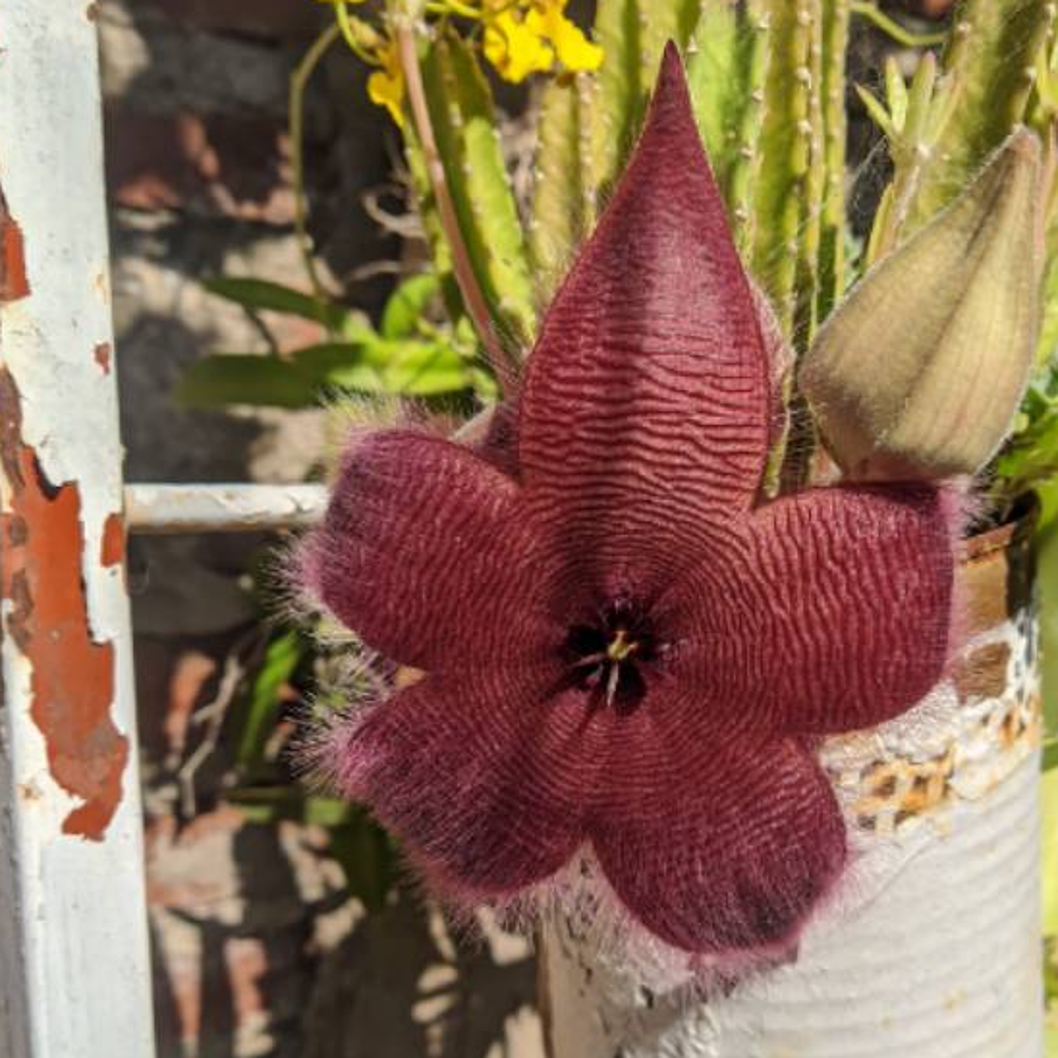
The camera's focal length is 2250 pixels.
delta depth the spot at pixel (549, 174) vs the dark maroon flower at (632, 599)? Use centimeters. 5.6 cm
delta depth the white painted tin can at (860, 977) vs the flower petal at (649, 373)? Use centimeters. 7.2 cm
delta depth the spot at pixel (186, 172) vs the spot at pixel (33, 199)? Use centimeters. 18.3 cm
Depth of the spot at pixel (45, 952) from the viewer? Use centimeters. 36.5 cm
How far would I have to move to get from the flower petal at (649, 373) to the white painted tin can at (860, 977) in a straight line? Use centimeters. 13.1 cm
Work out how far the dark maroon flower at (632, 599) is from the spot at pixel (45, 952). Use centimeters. 11.1 cm
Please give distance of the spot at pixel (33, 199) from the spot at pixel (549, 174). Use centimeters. 10.3 cm
